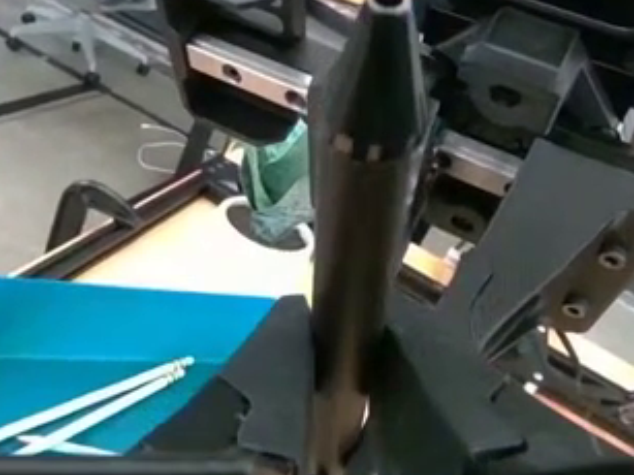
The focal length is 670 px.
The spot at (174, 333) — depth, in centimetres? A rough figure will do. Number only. 52
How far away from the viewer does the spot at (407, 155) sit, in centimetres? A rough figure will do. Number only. 7
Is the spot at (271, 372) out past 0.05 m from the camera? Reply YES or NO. YES
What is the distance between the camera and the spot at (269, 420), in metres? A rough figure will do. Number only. 0.07
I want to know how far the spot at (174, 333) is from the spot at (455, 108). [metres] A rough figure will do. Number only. 0.41
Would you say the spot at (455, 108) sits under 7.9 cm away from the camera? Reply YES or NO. NO
